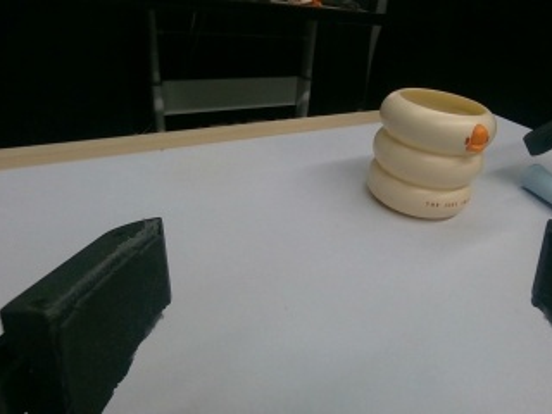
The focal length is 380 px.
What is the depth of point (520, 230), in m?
0.361
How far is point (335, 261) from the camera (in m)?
0.284
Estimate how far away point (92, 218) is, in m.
0.288
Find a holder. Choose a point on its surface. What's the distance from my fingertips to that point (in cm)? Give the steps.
Where the fingertips would meet: at (349, 231), depth ≈ 11.4 cm
Holder: at (430, 156), depth ≈ 31.5 cm
Ahead = object depth - fingertip depth = 31.5 - 11.4 = 20.1 cm
Right of the fingertips ≈ 8.5 cm
Down from the fingertips ≈ -5.0 cm
Distance = sqrt(ahead^2 + right^2 + down^2) = sqrt(20.1^2 + 8.5^2 + (-5.0)^2) = 22.4 cm
